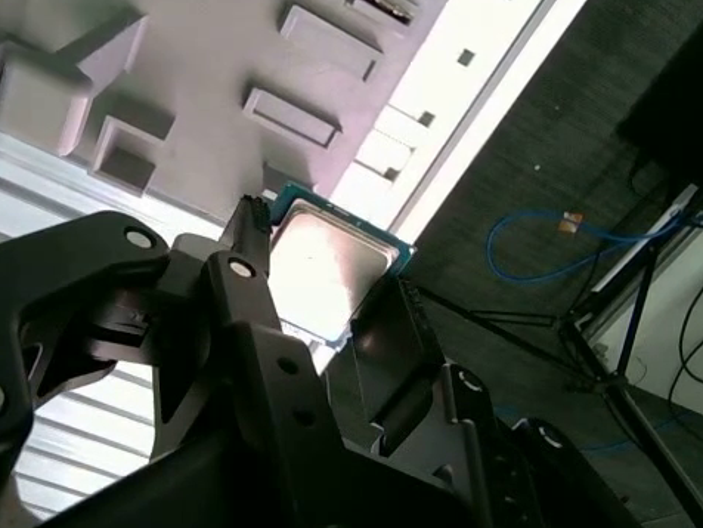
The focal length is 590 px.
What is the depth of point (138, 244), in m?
0.107
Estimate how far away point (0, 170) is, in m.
0.373
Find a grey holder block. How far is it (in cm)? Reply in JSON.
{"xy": [304, 28], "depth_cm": 31.1}
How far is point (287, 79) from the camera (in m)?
0.335
